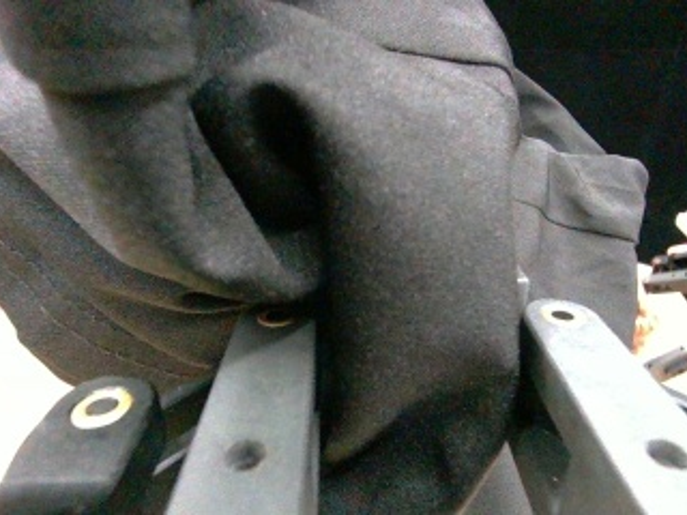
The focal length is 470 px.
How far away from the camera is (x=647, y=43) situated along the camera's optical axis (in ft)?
3.082

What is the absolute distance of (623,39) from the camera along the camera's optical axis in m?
0.966

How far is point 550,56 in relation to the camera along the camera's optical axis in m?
1.075

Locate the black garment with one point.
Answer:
(230, 170)

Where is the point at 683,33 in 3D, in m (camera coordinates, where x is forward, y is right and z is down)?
(0.893, 0.678, -0.448)

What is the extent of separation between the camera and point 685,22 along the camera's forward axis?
34.83 inches

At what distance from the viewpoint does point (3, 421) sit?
0.373 metres

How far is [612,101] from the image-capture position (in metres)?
1.023

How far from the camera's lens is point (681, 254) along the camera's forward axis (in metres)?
0.390

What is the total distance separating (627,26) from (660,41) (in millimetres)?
72

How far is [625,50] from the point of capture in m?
0.968

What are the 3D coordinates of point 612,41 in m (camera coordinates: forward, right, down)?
(0.979, 0.584, -0.468)
